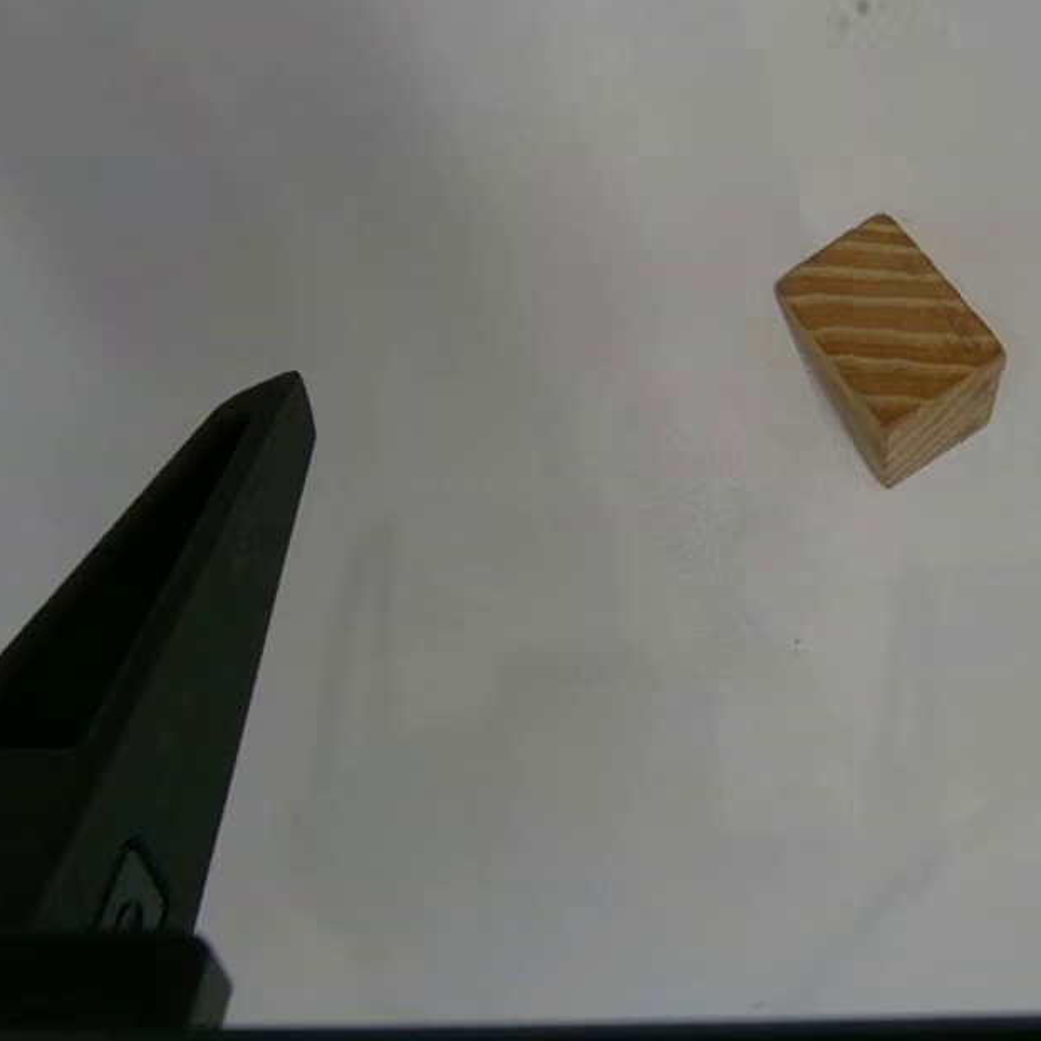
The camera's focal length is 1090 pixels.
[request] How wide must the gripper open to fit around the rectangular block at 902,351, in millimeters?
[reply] Roughly 28 mm.
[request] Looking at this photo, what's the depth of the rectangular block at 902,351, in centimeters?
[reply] Roughly 18.7 cm.
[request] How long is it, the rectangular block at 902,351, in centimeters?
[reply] Roughly 4.4 cm.
